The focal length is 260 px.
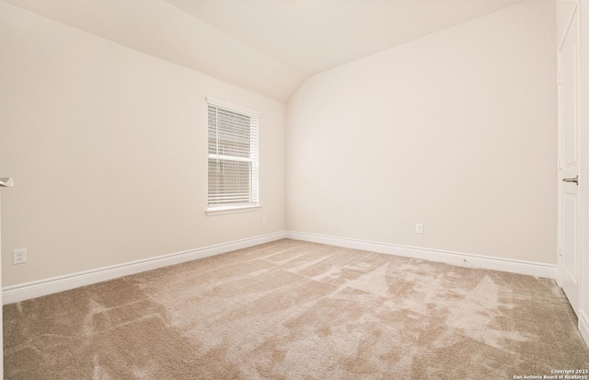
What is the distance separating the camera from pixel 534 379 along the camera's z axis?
1.30 m

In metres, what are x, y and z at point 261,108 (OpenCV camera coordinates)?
(-0.54, -1.34, 4.32)

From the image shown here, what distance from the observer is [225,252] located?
3.75 metres

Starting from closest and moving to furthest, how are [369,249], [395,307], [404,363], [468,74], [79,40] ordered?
[404,363] < [395,307] < [79,40] < [468,74] < [369,249]

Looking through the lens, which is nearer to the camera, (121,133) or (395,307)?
(395,307)

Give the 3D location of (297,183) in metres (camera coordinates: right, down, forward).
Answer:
(0.06, -0.11, 4.62)

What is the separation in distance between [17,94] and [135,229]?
1.53 metres

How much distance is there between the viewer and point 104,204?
2664 millimetres

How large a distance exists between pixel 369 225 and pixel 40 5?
415cm

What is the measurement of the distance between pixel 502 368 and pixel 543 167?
2.20 meters

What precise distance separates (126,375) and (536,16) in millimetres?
4414

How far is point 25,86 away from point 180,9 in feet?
5.16

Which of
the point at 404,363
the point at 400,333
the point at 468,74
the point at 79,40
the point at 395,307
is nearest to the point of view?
the point at 404,363

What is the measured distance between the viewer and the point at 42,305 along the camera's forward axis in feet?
6.91

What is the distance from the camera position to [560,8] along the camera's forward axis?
233cm

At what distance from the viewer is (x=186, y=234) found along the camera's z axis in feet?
11.0

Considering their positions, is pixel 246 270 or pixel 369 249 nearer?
pixel 246 270

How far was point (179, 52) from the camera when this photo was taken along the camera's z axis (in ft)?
10.2

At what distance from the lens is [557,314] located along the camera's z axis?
191 centimetres

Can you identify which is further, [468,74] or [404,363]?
[468,74]

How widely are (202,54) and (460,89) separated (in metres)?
3.10

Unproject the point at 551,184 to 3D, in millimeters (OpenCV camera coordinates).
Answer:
(2528, -54, 2590)

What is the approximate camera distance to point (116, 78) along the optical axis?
2.73m
